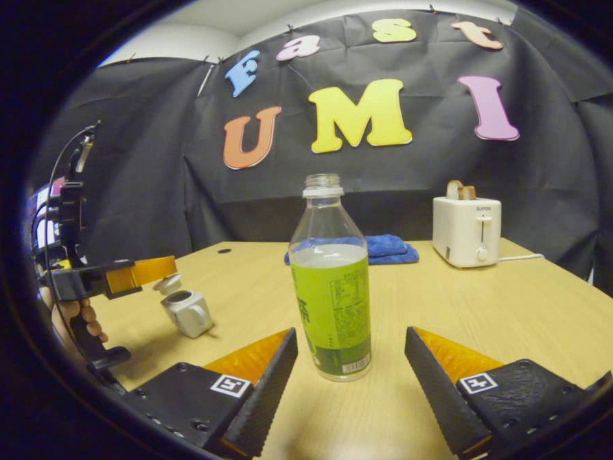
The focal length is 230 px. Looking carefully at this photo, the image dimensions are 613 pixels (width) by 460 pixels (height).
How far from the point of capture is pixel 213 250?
35.00 inches

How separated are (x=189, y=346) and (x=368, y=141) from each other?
780 millimetres

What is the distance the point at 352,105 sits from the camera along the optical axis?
0.682 metres

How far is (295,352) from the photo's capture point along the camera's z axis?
135 millimetres

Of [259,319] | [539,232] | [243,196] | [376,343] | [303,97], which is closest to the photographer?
[376,343]

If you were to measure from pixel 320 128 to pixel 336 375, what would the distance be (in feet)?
2.749

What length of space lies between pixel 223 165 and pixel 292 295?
0.917m

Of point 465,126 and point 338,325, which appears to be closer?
point 338,325

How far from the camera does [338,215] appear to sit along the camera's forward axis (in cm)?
16.4

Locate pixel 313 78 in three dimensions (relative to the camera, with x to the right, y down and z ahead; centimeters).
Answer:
(-1.6, -74.6, 74.8)

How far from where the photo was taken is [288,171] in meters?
0.842

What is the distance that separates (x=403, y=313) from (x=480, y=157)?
599mm

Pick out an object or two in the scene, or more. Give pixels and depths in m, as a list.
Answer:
- small grey teapot [186, 312]: 0.255 m

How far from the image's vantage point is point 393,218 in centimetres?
67.9

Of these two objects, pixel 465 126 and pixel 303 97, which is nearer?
pixel 465 126

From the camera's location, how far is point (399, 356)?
7.54 inches

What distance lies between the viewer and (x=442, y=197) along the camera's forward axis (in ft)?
1.733

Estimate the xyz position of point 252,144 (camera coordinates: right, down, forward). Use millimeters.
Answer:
(-263, -440, 932)
